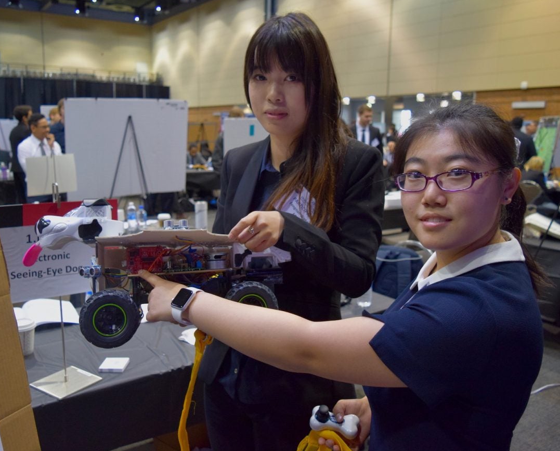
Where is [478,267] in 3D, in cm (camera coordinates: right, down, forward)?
(28, 6, 65)

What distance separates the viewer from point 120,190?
10.4 ft

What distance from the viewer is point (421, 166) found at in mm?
687

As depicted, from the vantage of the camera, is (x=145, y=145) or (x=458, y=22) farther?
(x=458, y=22)

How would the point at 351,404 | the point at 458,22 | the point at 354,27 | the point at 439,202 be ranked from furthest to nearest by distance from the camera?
the point at 354,27 → the point at 458,22 → the point at 351,404 → the point at 439,202

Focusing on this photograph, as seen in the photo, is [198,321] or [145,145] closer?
[198,321]

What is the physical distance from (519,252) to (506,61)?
362 inches

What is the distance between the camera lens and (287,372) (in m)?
0.90

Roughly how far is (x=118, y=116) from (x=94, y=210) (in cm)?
263

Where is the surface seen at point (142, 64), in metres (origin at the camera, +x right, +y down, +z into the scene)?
(-5.91, -6.91, 19.94)

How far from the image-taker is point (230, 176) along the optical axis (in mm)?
1084

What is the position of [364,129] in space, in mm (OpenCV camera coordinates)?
(1267, -1439, 7005)

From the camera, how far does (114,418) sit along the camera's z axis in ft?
4.59

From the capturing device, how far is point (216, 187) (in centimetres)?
836

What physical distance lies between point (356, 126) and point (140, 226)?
15.3ft

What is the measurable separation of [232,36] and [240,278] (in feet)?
52.8

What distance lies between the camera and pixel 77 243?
1.22m

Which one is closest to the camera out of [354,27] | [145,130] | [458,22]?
[145,130]

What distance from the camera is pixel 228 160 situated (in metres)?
1.13

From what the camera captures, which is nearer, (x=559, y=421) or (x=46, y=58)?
(x=559, y=421)

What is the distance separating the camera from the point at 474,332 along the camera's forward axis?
1.86 feet

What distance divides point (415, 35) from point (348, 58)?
2.04m

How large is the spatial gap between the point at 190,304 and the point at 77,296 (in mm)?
2063
